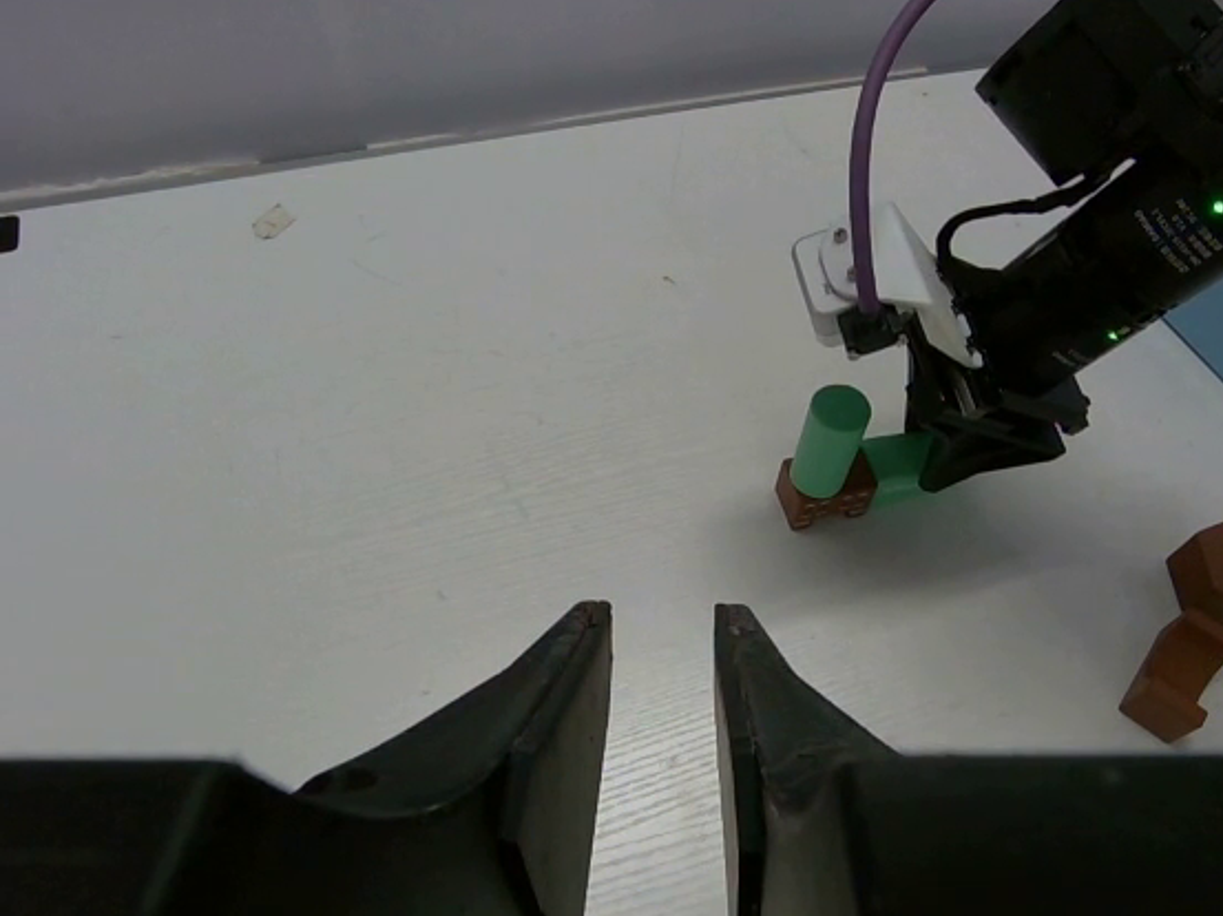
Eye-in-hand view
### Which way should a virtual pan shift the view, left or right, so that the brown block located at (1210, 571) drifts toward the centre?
right

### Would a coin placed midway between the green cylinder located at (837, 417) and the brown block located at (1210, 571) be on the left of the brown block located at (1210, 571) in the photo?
yes

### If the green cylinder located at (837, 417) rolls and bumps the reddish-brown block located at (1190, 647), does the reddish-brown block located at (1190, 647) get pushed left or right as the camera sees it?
right

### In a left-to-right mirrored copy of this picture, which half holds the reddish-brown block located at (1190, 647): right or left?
left

